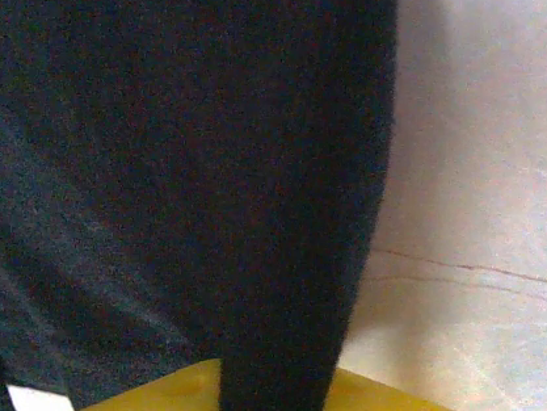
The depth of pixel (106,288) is 10 centimetres.
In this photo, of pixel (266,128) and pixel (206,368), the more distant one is pixel (206,368).
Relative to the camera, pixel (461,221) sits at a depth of 6 centimetres.
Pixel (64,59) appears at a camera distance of 7 centimetres.
